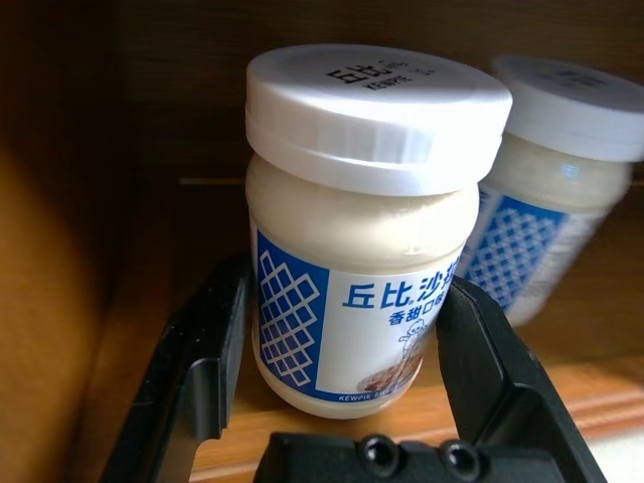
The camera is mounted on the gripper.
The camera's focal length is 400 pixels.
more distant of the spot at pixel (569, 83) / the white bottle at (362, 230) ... spot at pixel (569, 83)
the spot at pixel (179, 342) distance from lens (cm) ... 7.2
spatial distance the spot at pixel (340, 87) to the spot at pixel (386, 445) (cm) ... 5.9
